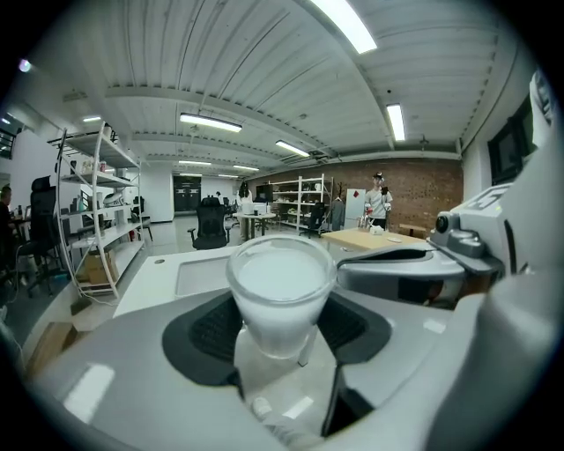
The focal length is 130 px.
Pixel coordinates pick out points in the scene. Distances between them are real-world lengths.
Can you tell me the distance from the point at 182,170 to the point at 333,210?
547.3 centimetres

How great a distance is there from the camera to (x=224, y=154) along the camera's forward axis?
401.5 centimetres

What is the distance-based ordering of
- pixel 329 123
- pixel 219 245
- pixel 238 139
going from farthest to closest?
pixel 238 139, pixel 329 123, pixel 219 245

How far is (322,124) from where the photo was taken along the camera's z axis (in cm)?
214.1

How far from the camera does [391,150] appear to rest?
2.303 meters

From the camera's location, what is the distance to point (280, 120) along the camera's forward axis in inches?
83.20

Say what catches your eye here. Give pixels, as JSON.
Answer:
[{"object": "cup", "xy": [282, 286]}]

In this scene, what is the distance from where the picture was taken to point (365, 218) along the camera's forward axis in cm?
127.7

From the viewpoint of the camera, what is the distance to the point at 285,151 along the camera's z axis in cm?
382.1

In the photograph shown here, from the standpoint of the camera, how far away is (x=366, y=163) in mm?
2923

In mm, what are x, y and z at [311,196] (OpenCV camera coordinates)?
(988, -886, 4169)

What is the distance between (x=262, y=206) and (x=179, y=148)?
3347 millimetres

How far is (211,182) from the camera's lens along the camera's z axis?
465.3 centimetres

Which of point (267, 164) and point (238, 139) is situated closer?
point (238, 139)

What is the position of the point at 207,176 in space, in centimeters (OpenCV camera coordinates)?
(-279.5, -182.3, 453.7)

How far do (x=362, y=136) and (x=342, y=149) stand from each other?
0.880 m

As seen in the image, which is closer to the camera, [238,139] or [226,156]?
[238,139]

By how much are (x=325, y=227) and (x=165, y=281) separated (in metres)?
3.883
